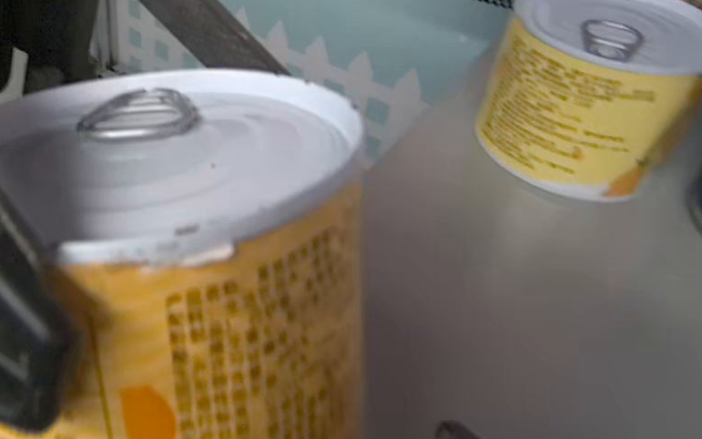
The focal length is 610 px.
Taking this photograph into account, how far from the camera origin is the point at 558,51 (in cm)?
27.8

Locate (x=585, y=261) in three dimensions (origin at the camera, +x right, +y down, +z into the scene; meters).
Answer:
(0.082, 0.012, 0.286)

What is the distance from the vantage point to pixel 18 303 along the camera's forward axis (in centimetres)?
5.9

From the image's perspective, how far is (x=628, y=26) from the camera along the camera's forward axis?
0.976ft

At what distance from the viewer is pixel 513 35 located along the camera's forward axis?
29.6 cm

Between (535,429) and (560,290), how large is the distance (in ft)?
0.195

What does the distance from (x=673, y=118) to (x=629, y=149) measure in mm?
18

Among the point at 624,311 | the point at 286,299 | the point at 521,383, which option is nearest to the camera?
the point at 286,299

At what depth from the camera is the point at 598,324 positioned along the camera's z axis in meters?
0.266

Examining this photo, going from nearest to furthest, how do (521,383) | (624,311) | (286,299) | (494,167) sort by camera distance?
1. (286,299)
2. (521,383)
3. (624,311)
4. (494,167)

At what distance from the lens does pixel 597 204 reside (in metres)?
0.312

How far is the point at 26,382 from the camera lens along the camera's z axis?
63 millimetres

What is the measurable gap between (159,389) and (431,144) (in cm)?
26.1

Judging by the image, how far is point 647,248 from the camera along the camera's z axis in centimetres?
29.9

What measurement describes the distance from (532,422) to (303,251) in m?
0.172

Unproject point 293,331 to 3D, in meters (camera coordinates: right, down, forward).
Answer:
(-0.008, 0.013, 0.080)

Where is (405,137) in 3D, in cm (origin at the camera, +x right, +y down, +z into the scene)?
(2.3, -3.8, 32.1)

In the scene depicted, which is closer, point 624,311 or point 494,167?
point 624,311

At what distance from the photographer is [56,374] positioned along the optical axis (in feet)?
0.206

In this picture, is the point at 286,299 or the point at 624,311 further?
the point at 624,311

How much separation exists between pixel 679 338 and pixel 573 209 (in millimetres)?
58

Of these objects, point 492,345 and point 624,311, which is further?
point 624,311

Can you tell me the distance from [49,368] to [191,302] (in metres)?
0.017
